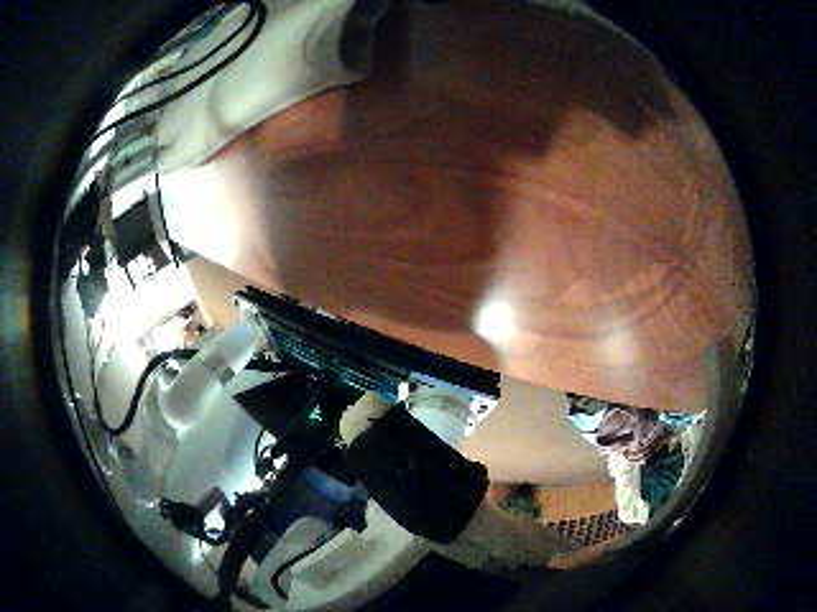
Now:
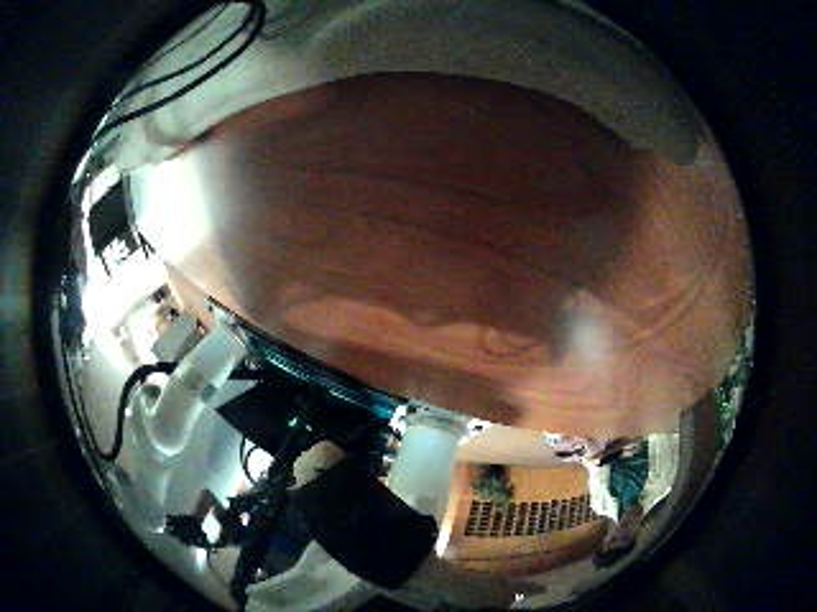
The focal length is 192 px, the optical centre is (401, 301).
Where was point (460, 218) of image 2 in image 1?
[389, 150]
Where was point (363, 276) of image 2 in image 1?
[342, 207]
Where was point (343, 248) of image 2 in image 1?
[329, 190]
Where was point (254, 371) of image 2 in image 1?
[270, 362]
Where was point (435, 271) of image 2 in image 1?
[382, 189]
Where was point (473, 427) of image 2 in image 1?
[478, 408]
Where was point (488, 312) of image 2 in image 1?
[425, 212]
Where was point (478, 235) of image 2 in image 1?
[401, 157]
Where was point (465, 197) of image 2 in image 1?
[389, 138]
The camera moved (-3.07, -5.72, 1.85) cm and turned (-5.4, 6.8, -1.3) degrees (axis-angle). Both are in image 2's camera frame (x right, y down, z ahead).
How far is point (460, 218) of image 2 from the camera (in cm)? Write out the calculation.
Same point in image 1: (389, 150)
Lens distortion: too large to triangulate
Depth by eye ≈ 5.2 cm
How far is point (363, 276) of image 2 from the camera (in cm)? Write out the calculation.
Same point in image 1: (342, 207)
Lens distortion: too large to triangulate
Depth by eye ≈ 7.7 cm
